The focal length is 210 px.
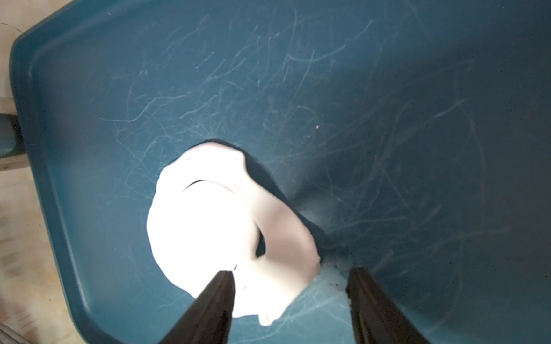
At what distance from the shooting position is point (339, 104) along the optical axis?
0.090 meters

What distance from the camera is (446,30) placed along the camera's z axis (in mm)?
71

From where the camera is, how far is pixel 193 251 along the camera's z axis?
0.460 feet

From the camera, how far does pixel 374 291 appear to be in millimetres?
80

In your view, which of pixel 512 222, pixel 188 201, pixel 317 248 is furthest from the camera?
pixel 188 201

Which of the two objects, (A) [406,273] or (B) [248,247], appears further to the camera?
(B) [248,247]

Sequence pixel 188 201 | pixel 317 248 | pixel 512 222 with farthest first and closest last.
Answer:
pixel 188 201 > pixel 317 248 > pixel 512 222

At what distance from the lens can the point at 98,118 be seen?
0.167 m

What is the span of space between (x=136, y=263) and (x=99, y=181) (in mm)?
68

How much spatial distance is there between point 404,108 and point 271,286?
106 mm

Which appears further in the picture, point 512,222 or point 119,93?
point 119,93

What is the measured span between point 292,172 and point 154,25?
0.117m

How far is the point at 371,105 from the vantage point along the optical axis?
85 millimetres

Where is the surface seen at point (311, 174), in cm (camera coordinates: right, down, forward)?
(1.8, 0.1, 10.1)

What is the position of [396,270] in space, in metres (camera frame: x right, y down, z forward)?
(0.054, 0.041, 0.093)

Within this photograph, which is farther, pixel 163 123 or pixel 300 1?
pixel 163 123

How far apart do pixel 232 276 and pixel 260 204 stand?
34mm

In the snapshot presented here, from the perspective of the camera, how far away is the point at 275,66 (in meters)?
0.100

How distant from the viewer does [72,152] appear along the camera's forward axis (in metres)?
0.192

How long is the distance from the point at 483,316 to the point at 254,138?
0.121 metres

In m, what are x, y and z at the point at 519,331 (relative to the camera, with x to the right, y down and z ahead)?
(0.094, 0.057, 0.078)

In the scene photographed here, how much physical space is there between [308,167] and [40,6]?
0.260m

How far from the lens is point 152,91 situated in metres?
0.138
